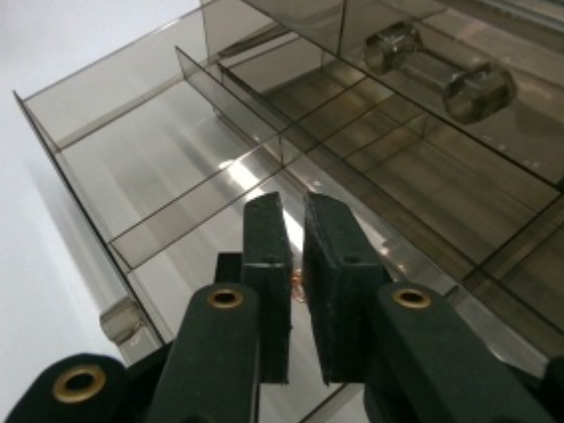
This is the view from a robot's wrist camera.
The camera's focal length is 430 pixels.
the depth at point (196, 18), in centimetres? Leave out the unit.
17.5

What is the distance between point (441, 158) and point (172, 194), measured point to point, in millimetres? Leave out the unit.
126

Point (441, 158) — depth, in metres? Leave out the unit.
0.207

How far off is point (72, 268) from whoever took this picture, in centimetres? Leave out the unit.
17.0

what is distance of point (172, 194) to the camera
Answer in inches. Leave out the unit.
7.6

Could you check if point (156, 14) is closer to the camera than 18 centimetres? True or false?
false

